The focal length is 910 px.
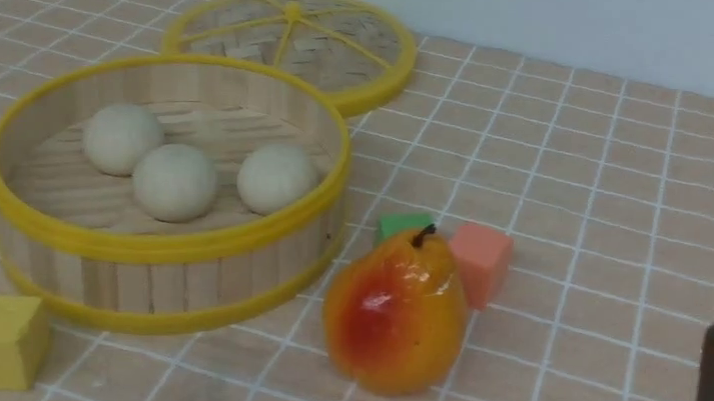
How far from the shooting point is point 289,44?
30.31 inches

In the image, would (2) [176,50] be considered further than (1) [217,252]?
Yes

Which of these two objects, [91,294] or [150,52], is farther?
[150,52]

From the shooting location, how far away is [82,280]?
0.518 metres

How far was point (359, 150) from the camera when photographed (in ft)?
2.318

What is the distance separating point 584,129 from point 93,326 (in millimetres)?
427

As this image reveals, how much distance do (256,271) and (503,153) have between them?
10.49 inches

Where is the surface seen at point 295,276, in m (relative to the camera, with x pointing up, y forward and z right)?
(-0.046, 0.558, -0.037)

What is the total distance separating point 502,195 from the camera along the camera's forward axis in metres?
0.670

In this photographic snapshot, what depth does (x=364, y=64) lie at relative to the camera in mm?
788

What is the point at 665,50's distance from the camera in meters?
0.804

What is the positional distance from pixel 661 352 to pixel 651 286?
6.1 cm

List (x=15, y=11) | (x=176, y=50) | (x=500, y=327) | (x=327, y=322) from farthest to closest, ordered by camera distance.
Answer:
(x=15, y=11) → (x=176, y=50) → (x=500, y=327) → (x=327, y=322)

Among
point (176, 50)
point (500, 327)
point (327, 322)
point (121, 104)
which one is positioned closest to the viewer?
point (327, 322)

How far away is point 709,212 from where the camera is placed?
66.8 centimetres

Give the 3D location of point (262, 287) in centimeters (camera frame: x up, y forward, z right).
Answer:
(-5.1, 54.1, -5.5)

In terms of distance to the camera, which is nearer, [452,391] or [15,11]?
[452,391]

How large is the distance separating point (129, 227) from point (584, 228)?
311 millimetres

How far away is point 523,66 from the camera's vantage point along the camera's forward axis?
83.9cm

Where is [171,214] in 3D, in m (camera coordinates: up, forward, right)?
(-0.008, 0.559, -0.112)

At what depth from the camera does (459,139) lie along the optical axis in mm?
730

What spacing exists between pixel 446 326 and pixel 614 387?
11.9 cm

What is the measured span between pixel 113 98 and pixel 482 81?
0.331 meters
